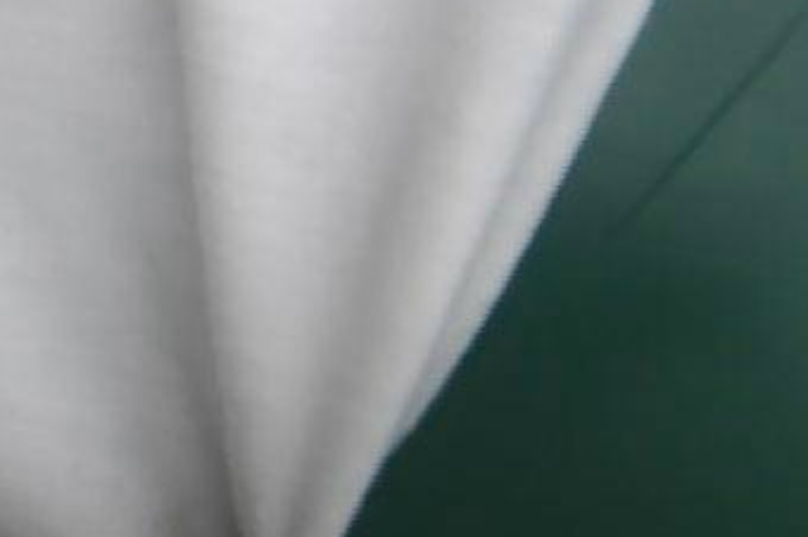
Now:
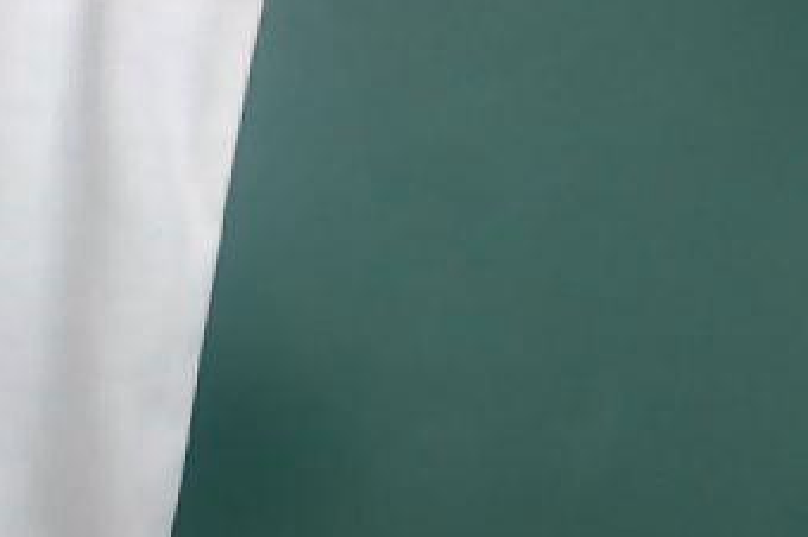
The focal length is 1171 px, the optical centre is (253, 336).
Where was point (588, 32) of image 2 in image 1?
out of view
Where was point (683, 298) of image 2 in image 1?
out of view
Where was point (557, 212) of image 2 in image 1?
out of view
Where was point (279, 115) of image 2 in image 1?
out of view
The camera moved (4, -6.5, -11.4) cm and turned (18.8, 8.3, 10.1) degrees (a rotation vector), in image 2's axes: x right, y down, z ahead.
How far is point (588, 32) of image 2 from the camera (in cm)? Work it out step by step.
Match in image 1: out of view, so can't triangulate
Depth by eye ≈ 24.8 cm
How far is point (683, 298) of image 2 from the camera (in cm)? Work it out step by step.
Match in image 1: out of view, so can't triangulate
Depth by eye ≈ 25.2 cm
